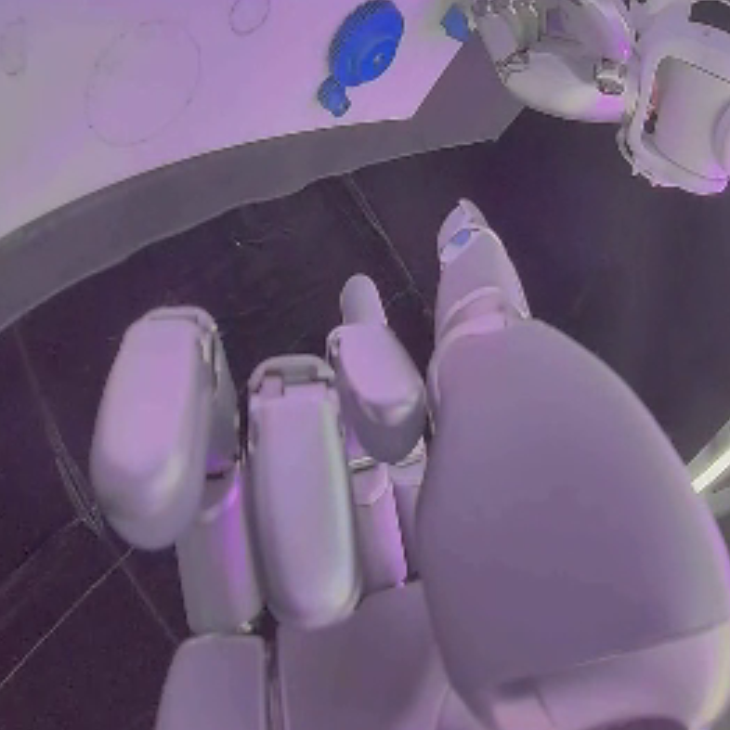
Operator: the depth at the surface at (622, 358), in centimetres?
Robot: Close to 93.0 cm.
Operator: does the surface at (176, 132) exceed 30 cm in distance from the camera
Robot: no
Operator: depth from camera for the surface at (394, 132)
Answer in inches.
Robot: Looks like 16.2 in.
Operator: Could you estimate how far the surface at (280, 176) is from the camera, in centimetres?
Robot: Estimated at 33.4 cm.
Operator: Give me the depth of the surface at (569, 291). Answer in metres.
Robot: About 0.936 m from the camera.
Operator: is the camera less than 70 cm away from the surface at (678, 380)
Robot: no
